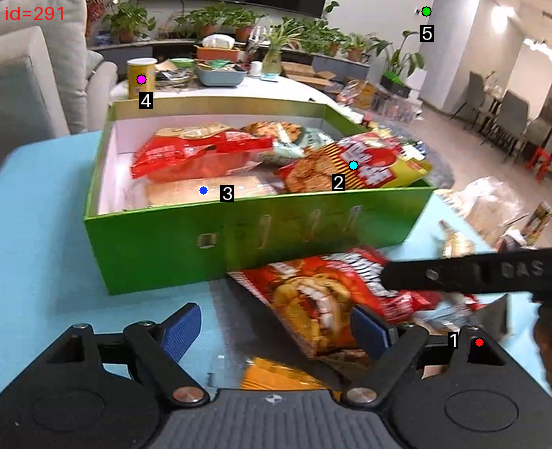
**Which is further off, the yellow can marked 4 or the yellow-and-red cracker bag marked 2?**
the yellow can

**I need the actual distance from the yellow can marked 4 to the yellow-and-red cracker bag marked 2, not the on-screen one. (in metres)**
0.714 metres

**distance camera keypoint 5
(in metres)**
2.462 metres

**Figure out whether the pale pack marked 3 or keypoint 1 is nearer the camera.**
keypoint 1

